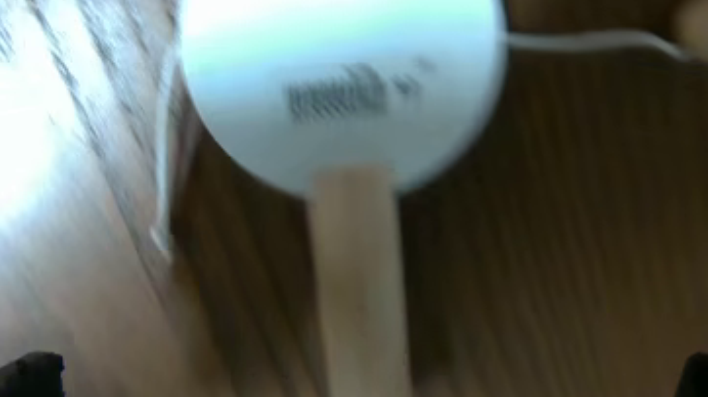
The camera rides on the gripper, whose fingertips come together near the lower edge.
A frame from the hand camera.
(1) Am I, at my fingertips, closer than 57 millimetres to the wooden handle located at (353, 216)?
Solution: yes
